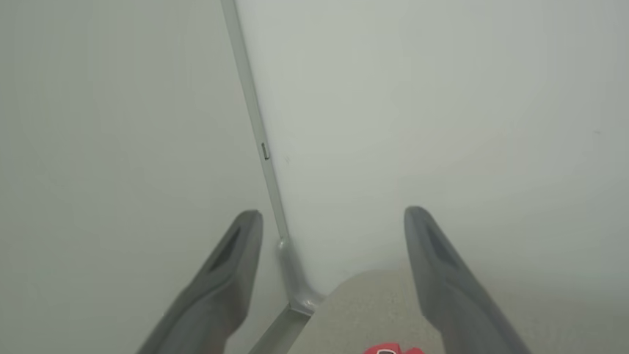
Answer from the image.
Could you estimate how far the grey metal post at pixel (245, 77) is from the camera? It's about 27.0 in away.
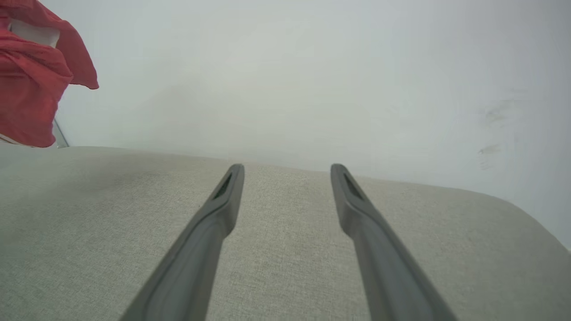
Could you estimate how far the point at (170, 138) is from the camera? It's about 27.7 in away.
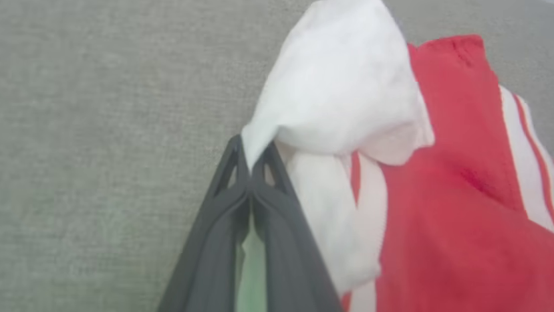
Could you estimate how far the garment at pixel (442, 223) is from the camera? It's about 6.4 in away.
